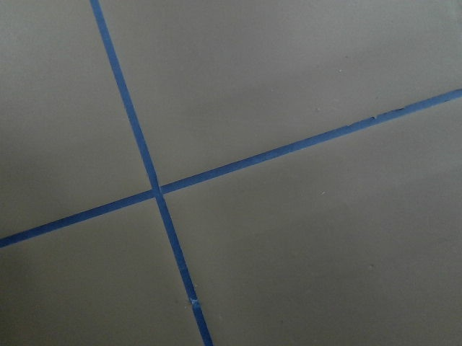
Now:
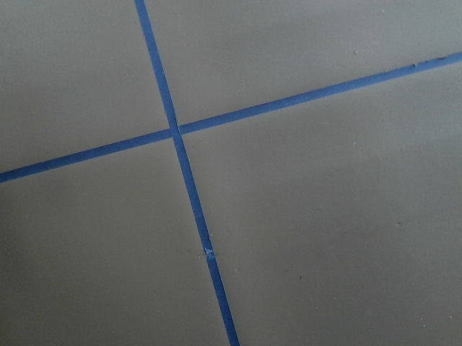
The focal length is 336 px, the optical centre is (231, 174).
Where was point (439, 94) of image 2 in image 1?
[400, 142]
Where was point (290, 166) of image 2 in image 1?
[264, 217]
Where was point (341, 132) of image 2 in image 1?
[310, 184]
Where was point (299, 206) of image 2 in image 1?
[275, 254]
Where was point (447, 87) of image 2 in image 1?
[406, 135]
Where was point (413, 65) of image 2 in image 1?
[372, 118]
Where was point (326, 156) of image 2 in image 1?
[297, 206]
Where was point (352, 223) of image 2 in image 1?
[326, 268]
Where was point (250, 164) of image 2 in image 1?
[228, 218]
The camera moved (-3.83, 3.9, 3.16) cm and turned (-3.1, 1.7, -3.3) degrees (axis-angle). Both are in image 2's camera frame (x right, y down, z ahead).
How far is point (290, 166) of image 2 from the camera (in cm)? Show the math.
Same point in image 1: (264, 217)
Lens distortion: small
Without the rotation = (264, 217) rotated by (3.1, -1.7, 3.3) degrees = (252, 200)
Shift in x = 252 - 290 = -38 px
Pixels from centre = 252 - 231 = 21 px
Depth = (focal length * move right - pixels from centre * move ahead) / shift = (336 * (-3.83) - 21 * 3.16) / (-38) = (-1286.88 - 66.36) / (-38) = -1353.24 / (-38) = 35.6 cm
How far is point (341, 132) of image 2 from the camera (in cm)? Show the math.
Same point in image 1: (310, 184)
Lens distortion: small
Without the rotation = (310, 184) rotated by (3.1, -1.7, 3.3) degrees = (299, 170)
Shift in x = 299 - 341 = -42 px
Pixels from centre = 299 - 231 = 68 px
Depth = (focal length * move right - pixels from centre * move ahead) / shift = (336 * (-3.83) - 68 * 3.16) / (-42) = (-1286.88 - 214.88) / (-42) = -1501.76 / (-42) = 35.8 cm
